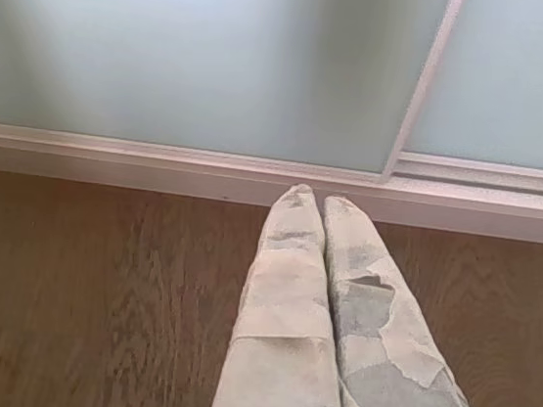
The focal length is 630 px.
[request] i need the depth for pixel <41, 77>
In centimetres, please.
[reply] 73.6 centimetres
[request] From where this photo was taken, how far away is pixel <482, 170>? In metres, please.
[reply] 0.799 metres
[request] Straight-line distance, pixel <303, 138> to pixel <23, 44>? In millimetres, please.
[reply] 335 millimetres
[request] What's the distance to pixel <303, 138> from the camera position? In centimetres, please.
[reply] 77.9 centimetres
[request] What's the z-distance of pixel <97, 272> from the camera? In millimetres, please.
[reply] 818 millimetres
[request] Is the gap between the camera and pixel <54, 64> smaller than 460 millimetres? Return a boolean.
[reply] False
